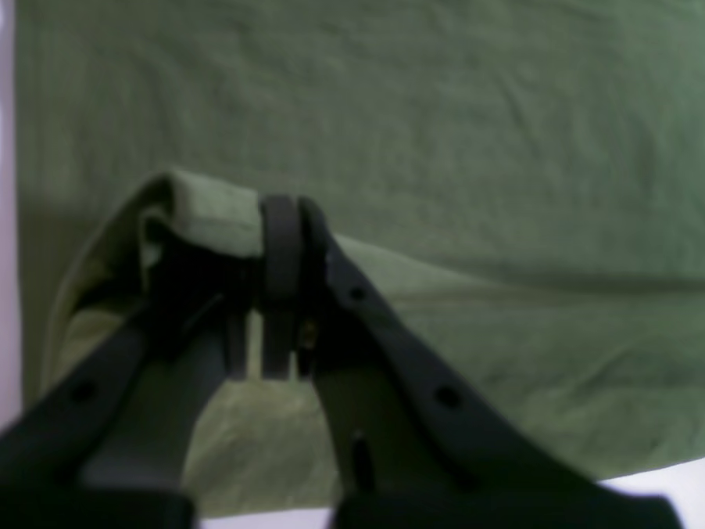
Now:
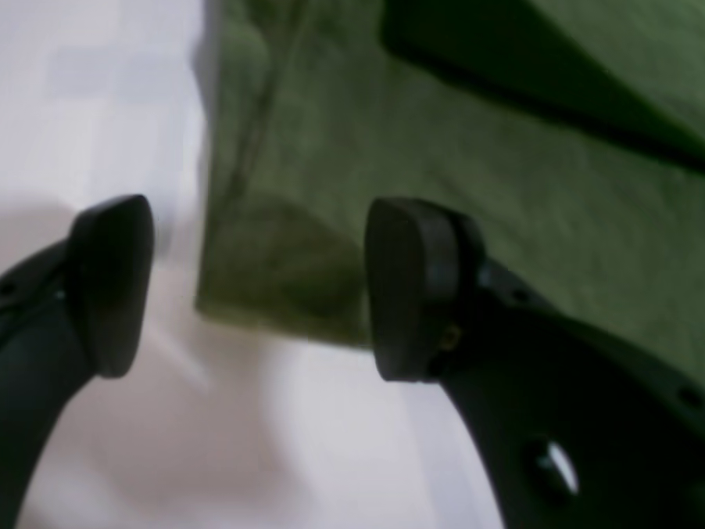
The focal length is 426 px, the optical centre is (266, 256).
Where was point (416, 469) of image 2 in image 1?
out of view
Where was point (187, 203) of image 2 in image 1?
[6, 409]
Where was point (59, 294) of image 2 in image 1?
on the gripper
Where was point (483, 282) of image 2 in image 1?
on the gripper
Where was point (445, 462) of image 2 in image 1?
out of view
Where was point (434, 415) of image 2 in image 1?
out of view
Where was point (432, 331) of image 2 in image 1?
on the gripper
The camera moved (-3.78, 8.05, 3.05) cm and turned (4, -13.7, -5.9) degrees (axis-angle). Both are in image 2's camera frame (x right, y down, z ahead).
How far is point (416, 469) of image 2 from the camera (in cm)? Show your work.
Match in image 1: out of view, so can't triangulate
Depth by eye ≈ 11.9 cm
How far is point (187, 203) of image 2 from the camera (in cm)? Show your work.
Match in image 1: (6, 409)
Lens distortion: small
Corrected for the turn = (6, 409) rotated by (-4, 13.7, 5.9) degrees = (112, 404)
Shift in y = 404 - 203 = 201 px
Pixels from centre = 404 - 256 = 148 px
Depth = (focal length · move down - pixels from centre · move ahead) / shift = (426 · 8.05 - 148 · 3.05) / 201 = (3429.3 - 451.4) / 201 = 2977.9 / 201 = 14.8 cm
